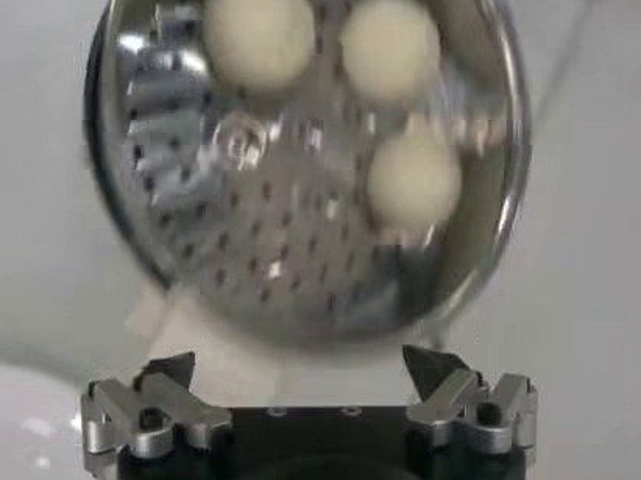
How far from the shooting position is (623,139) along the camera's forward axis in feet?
2.016

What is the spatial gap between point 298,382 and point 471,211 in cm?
26.0

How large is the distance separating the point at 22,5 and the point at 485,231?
1.351 ft

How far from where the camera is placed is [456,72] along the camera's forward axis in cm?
41.3

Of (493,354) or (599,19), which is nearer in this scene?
(493,354)

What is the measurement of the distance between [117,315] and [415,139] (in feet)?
0.964

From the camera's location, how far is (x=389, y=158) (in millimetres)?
393

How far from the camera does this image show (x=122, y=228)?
290 mm

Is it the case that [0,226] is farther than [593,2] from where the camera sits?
No

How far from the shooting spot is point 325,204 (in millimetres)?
382

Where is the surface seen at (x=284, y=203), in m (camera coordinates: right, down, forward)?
(-0.026, -0.026, 0.366)

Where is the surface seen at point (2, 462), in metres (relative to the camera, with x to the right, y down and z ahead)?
(-0.256, 0.179, 0.390)

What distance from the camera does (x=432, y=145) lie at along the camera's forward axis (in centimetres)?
39.6

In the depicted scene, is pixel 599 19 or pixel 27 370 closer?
pixel 27 370

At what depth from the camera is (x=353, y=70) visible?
1.220ft

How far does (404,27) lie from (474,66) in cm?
7.7

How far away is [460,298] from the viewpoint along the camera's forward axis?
350 mm

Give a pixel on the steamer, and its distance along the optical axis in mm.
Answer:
(134,180), 302 mm
